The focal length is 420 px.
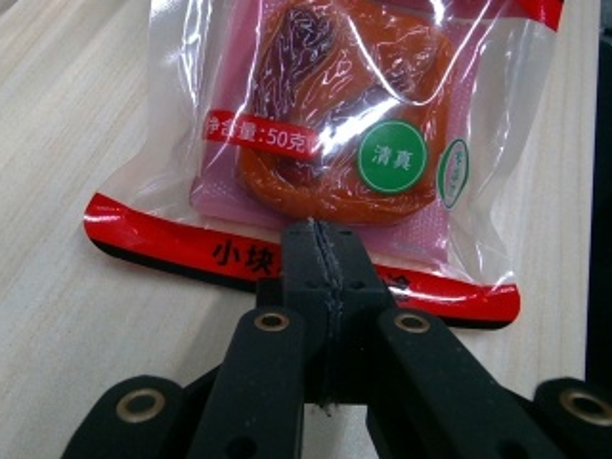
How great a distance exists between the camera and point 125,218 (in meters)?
0.108

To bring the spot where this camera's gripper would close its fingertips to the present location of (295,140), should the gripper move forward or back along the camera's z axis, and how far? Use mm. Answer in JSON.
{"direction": "back", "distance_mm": 21}

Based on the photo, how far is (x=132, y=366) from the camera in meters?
0.099

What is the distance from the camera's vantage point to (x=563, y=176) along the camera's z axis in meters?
0.146

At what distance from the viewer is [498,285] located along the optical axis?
12.1 cm

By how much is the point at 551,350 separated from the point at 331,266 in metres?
0.081

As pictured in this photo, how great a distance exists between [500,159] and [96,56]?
0.136 m

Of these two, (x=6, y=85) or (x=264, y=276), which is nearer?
(x=264, y=276)

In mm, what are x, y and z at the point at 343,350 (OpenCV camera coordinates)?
(7, 22, 76)

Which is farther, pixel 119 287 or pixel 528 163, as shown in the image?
pixel 528 163

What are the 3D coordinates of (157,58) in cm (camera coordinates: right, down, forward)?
(-4.8, -5.6, 13.2)

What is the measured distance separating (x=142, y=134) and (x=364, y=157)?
0.070m

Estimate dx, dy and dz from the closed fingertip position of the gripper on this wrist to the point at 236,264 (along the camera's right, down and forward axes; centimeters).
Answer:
(-1.9, 0.1, -1.2)

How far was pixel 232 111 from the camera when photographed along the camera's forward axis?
0.095 m

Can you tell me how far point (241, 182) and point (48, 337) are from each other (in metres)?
0.061

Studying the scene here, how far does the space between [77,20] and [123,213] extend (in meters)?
0.076

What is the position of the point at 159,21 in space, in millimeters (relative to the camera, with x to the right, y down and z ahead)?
(-49, -69, 135)

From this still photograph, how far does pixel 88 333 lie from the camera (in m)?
0.100

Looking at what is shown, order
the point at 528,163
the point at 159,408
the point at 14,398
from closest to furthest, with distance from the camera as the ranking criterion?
the point at 159,408 < the point at 14,398 < the point at 528,163

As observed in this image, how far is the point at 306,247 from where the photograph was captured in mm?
87

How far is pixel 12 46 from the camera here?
125mm

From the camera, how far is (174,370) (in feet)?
0.331

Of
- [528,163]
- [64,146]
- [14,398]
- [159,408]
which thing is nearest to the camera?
[159,408]

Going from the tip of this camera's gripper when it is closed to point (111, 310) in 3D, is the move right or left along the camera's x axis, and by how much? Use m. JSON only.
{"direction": "left", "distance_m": 0.052}

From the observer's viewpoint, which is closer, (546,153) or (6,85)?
(6,85)

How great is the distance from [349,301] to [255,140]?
4.6 centimetres

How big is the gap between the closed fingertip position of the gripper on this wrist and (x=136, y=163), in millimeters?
59
